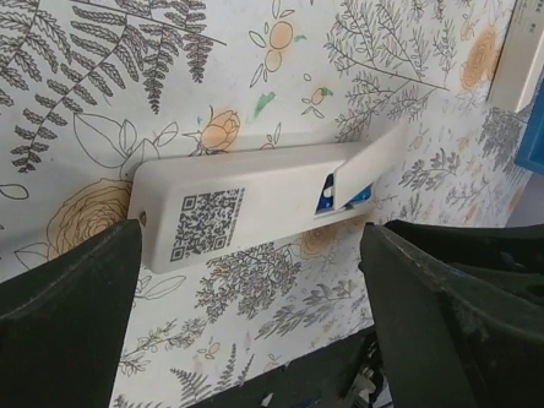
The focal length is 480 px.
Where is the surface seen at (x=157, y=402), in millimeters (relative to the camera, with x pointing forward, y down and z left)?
(240, 98, 57)

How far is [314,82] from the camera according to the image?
0.694ft

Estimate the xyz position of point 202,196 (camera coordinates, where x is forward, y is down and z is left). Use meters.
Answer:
(0.161, -0.003, 0.023)

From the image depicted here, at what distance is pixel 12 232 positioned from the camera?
14.0cm

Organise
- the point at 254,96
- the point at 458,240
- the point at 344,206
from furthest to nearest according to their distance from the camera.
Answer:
the point at 458,240
the point at 344,206
the point at 254,96

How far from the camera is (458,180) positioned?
42.9 centimetres

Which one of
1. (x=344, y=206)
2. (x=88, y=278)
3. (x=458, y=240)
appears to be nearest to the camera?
(x=88, y=278)

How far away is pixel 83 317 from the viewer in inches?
4.04

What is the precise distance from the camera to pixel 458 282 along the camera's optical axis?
98mm

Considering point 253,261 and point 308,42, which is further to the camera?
point 253,261

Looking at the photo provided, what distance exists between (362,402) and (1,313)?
50.1 cm

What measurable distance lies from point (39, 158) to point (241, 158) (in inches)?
2.97

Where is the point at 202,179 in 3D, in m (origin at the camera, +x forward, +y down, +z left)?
(0.159, -0.008, 0.023)

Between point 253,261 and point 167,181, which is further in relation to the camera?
point 253,261

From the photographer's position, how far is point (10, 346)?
0.236 feet

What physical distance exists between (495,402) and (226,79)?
0.135m

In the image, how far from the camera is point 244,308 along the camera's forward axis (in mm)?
259

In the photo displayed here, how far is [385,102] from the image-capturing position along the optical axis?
0.876ft

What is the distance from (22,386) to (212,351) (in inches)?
7.30

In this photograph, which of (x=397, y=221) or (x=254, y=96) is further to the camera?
(x=397, y=221)

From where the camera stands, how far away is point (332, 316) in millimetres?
359

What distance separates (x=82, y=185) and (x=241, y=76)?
70 millimetres

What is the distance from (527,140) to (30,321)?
556 mm
